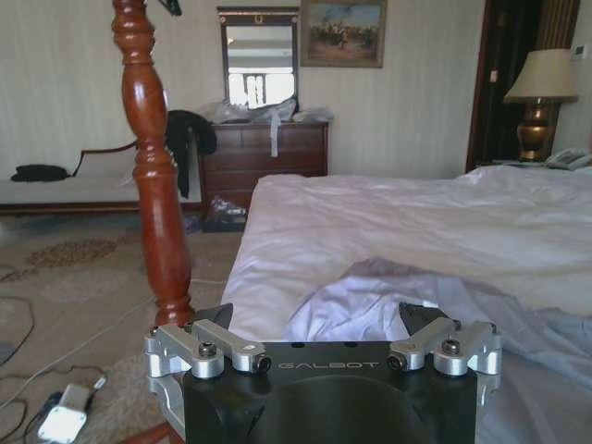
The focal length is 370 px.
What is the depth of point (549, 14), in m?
2.660
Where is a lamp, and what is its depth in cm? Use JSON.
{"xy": [546, 82], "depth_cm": 233.8}
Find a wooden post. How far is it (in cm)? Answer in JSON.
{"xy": [154, 173], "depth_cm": 72.1}
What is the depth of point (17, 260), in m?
2.510
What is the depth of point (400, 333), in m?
0.428
